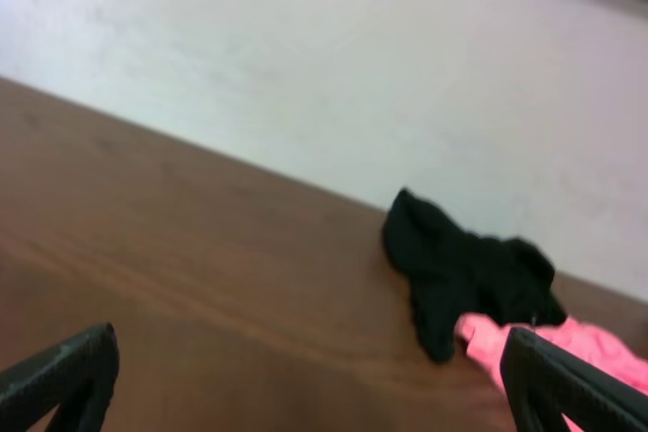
Looking at this frame, should the TCP go left to align with the pink cloth at x=581, y=337? Yes or no?
=> No.
Along the gripper's pointing direction, how far is the fingertip plane from the pink cloth at x=581, y=337, in mm?
=> 256mm.
